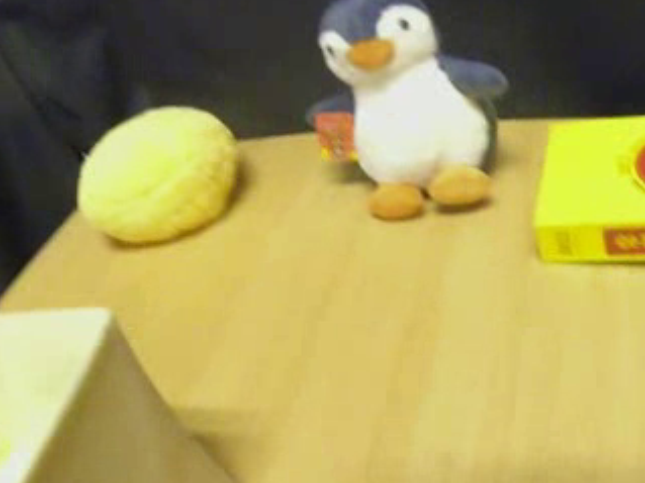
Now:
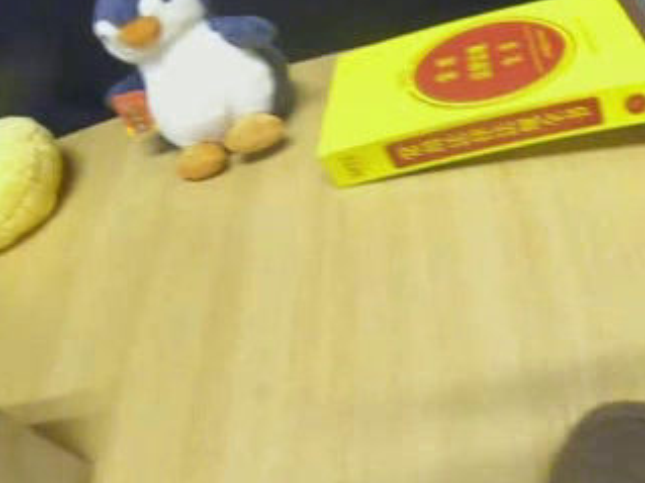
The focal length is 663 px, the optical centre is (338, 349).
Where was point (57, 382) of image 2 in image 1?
[208, 393]
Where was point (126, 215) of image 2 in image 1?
[304, 238]
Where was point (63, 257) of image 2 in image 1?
[228, 266]
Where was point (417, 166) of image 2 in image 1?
[629, 257]
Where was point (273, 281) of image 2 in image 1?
[469, 341]
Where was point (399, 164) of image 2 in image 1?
[612, 251]
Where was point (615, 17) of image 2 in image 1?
out of view
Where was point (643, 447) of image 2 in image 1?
out of view
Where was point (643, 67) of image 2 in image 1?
out of view
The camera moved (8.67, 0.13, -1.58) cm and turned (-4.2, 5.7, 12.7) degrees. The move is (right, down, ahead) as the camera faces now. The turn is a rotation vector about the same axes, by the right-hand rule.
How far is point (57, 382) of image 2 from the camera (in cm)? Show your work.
In image 1: (208, 393)
Lens distortion: too large to triangulate
Depth by eye ≈ 51.1 cm
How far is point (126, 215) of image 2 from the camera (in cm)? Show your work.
In image 1: (304, 238)
Lens distortion: too large to triangulate
Depth by eye ≈ 60.9 cm
